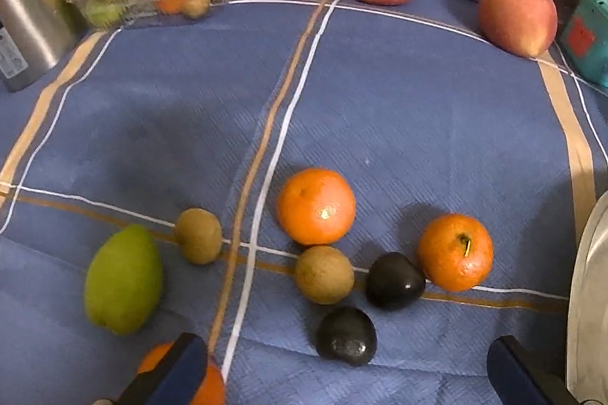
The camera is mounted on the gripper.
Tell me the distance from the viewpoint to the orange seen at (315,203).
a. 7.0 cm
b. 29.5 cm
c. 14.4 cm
c. 14.4 cm
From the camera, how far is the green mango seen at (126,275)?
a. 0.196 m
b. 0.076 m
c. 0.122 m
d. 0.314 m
c. 0.122 m
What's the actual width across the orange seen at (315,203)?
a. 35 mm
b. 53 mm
a. 35 mm
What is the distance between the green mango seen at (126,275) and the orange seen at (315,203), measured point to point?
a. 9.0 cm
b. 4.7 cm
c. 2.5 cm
a. 9.0 cm
